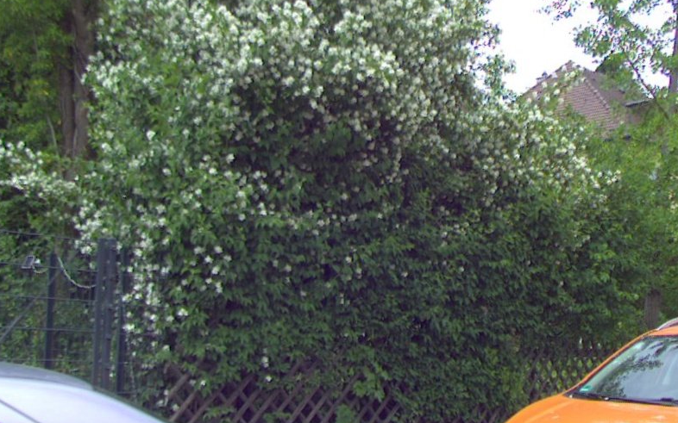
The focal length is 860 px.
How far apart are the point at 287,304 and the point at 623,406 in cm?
273

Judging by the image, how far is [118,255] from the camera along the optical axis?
6701mm

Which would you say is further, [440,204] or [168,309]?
[440,204]

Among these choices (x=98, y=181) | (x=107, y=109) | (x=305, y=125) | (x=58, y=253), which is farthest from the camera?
(x=58, y=253)

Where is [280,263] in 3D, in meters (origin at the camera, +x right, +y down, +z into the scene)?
(-0.45, 0.38, 6.57)

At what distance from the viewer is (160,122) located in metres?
6.24

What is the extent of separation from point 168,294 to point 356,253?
156 centimetres

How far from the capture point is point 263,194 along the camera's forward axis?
6.52 metres

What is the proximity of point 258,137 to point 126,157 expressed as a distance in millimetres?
1117

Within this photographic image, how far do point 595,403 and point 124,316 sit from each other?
354 cm

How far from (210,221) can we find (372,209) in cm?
156

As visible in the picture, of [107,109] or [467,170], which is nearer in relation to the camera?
[107,109]

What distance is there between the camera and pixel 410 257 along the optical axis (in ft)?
24.7

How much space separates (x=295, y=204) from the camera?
6934 millimetres

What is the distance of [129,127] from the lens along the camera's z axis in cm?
663

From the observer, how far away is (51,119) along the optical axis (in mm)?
8515

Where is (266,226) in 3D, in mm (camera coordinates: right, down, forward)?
(-546, 109, 6390)

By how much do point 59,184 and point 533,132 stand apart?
14.8ft

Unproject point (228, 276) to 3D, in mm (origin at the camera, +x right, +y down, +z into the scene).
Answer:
(-807, 452, 6220)

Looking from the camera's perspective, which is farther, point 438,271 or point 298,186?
point 438,271

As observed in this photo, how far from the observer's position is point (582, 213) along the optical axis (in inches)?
364

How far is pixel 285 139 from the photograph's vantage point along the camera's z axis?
6.49 m

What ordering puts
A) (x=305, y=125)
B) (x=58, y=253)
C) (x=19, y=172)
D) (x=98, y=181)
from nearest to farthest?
(x=305, y=125), (x=98, y=181), (x=58, y=253), (x=19, y=172)
